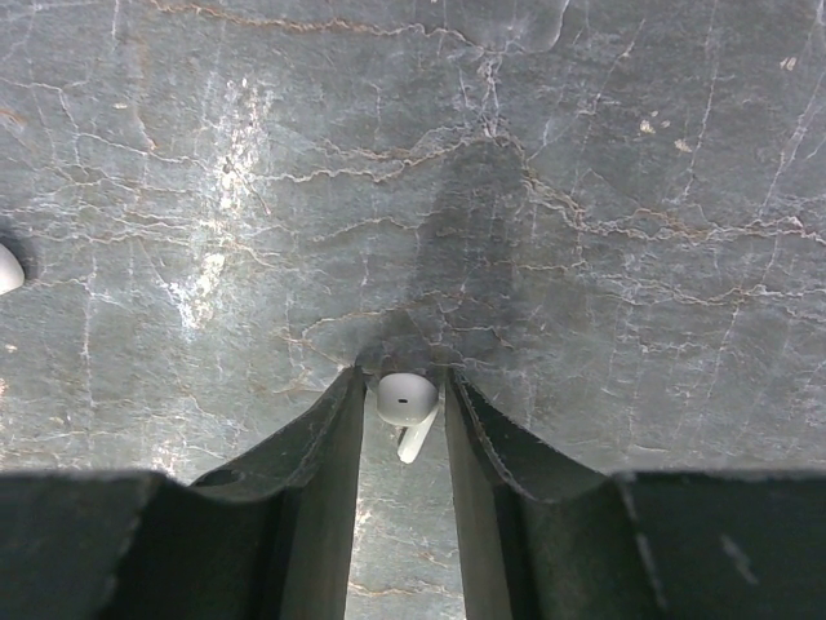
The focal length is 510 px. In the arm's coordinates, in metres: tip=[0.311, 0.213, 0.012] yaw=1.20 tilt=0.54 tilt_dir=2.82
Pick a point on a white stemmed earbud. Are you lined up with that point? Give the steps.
White stemmed earbud: at (408, 397)
Going straight down, the gripper lands at: (404, 381)
Error right in the image ≈ 0.001 m
Error up in the image ≈ -0.003 m
Image right, in the arm's axes = (cos(yaw), sin(yaw)) = (cos(1.20), sin(1.20)) = (0.362, 0.932)
Image up, in the arm's axes = (-sin(yaw), cos(yaw)) = (-0.932, 0.362)
Move = error right * image right + error up * image up = 0.001 * (0.362, 0.932) + (-0.003) * (-0.932, 0.362) = (0.003, 0.000) m
Goal = tip + move = (0.311, 0.213) + (0.003, 0.000) = (0.314, 0.213) m
Distance to move = sqrt(0.003^2 + 0.000^2) = 0.003 m
Lined up (within 0.02 m)? 0.003 < 0.02, so yes
